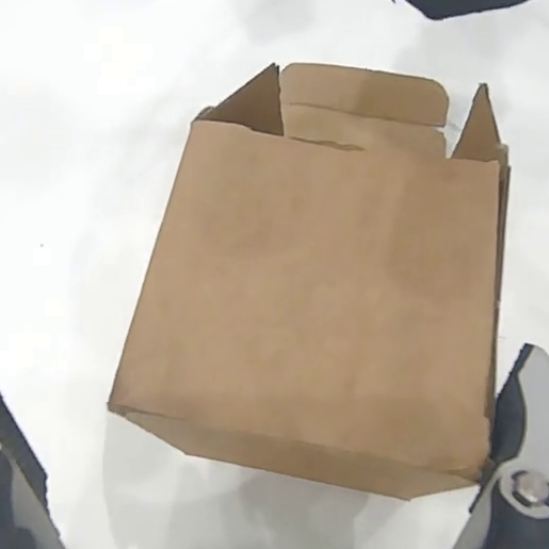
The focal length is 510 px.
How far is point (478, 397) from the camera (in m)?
0.101
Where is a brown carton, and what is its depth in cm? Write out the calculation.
Position in the image: (315, 322)
Endpoints: (157, 236), (496, 303)
Size in pixels = sqrt((496 - 157)^2 + (303 - 236)^2) = 346 px
Real size: about 7.2 cm
Distance = focal length * real size / size in pixels = 510 * 7.2 / 346 = 10.6 cm
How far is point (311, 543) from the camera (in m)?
0.172
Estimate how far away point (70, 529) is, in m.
0.178
